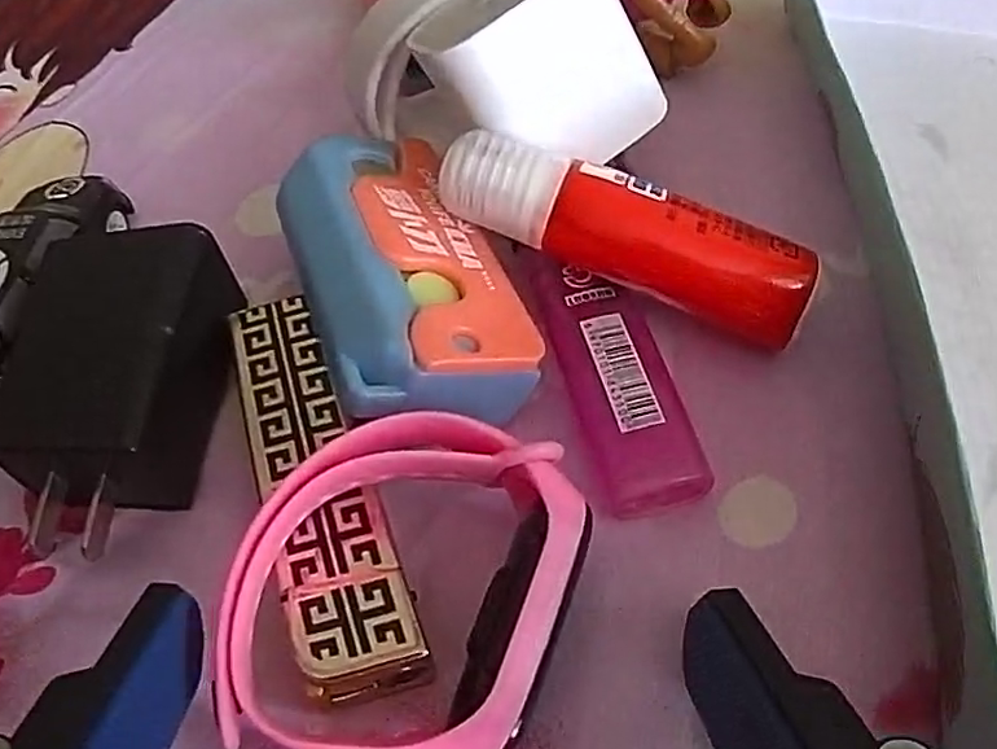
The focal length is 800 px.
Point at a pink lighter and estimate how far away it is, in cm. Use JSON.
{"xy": [632, 424], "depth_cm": 13.5}
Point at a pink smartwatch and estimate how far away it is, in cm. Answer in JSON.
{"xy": [525, 604], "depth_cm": 10.6}
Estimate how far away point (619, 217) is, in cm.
13.8
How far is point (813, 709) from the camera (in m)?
0.075
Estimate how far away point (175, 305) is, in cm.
13.5
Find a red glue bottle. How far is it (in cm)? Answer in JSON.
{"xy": [712, 266], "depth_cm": 13.3}
